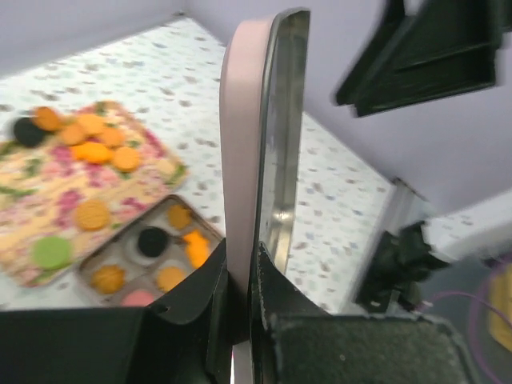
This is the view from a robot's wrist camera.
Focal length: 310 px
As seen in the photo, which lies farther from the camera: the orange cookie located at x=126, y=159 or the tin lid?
orange cookie

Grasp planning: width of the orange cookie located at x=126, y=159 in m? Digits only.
0.042

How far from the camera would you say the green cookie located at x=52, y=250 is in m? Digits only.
0.410

